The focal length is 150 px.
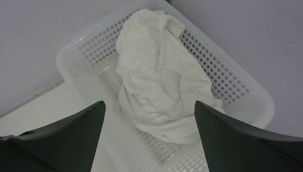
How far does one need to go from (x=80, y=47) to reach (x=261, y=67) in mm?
352

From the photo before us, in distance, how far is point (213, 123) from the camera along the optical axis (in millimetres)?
104

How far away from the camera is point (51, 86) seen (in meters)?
0.408

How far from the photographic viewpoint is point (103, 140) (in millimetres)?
245

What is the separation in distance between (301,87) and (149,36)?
0.885 ft

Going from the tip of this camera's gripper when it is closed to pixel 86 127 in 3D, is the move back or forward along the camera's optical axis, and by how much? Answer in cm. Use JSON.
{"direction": "back", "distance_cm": 4.3}

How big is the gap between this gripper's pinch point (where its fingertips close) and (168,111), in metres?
0.194

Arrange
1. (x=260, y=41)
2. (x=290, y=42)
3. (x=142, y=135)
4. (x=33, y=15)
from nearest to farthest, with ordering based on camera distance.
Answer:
(x=290, y=42) < (x=260, y=41) < (x=33, y=15) < (x=142, y=135)

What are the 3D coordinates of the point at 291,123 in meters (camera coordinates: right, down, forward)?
(0.238, 0.062, 0.259)

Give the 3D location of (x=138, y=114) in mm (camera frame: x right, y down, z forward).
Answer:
(-28, 60, 341)

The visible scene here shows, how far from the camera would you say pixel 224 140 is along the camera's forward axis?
0.090m

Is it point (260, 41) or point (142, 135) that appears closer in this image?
point (260, 41)

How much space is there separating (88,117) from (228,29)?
0.272 metres

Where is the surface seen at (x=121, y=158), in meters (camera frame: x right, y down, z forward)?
(-0.045, 0.110, 0.235)

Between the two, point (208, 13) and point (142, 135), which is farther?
point (142, 135)

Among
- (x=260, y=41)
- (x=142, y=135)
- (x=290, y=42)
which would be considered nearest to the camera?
(x=290, y=42)

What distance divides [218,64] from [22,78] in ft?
1.392

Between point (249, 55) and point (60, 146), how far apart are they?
0.294 metres

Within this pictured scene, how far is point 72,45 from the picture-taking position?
1.058 ft

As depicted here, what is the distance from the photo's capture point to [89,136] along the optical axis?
0.367ft

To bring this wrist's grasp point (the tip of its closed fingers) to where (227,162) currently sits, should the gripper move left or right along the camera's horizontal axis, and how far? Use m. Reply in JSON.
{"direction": "right", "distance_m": 0.044}

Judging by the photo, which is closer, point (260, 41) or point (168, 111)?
point (260, 41)

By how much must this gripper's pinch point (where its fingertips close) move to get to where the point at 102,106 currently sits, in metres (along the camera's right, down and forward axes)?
(-0.043, 0.001, -0.009)

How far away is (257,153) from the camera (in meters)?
0.062

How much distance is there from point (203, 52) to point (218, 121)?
0.809 ft

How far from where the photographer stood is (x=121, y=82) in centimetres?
39.0

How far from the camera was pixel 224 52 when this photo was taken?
0.942 ft
